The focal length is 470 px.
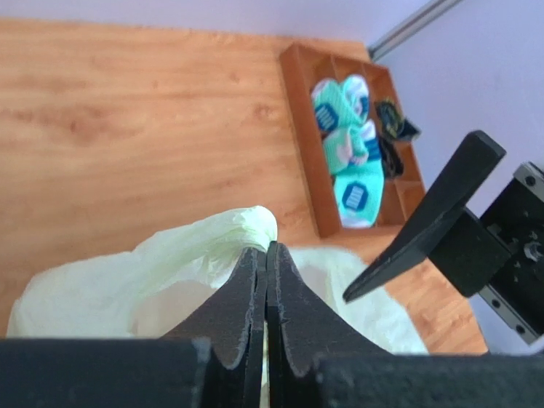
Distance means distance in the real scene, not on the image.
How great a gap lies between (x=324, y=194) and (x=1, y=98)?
0.474m

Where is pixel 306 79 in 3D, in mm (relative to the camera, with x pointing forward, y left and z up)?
(838, -61, 222)

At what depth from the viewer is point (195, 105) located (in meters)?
0.708

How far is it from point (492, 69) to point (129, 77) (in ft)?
2.247

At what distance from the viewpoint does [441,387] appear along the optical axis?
3.3 cm

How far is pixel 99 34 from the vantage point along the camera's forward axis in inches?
25.48

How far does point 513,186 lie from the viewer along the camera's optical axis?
0.277 metres

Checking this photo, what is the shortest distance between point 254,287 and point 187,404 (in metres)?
0.075

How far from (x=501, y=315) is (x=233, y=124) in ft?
1.735

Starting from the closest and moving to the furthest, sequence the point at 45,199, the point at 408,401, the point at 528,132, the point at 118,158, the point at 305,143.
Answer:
the point at 408,401 < the point at 45,199 < the point at 118,158 < the point at 305,143 < the point at 528,132

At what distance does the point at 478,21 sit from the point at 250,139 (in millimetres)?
532

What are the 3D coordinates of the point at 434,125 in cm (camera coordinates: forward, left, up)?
(101.5, -35.0, 17.0)

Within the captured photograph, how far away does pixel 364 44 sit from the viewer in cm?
104.4

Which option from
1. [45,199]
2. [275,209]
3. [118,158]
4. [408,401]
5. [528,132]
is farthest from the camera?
[528,132]

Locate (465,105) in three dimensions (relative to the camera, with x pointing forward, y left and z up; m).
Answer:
(0.959, -0.396, 0.201)

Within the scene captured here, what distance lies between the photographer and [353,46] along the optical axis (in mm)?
1019

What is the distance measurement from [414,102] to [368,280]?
2.797ft

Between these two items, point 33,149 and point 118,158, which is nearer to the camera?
point 33,149

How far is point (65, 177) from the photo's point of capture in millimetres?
558

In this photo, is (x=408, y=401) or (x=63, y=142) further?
(x=63, y=142)

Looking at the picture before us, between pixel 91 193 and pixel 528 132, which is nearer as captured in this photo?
pixel 91 193

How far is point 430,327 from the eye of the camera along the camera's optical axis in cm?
87.0

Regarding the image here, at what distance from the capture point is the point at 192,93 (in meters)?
0.711
